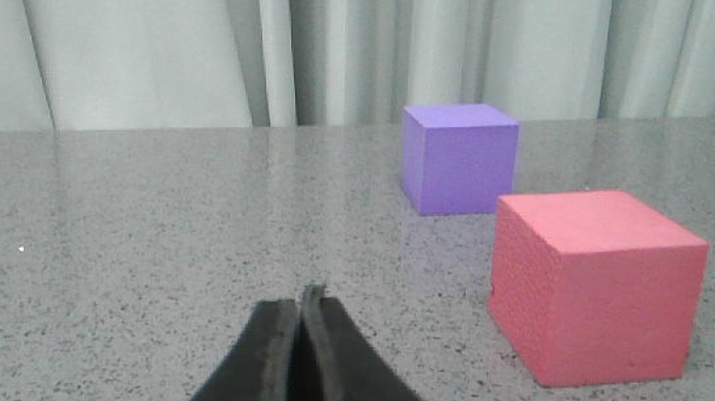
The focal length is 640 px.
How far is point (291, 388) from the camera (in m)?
0.099
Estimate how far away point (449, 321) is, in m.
0.303
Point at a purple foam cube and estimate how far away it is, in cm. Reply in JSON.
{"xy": [459, 157], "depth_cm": 41.2}
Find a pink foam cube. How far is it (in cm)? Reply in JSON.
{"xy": [596, 285], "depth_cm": 24.1}
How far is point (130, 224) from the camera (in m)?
0.418
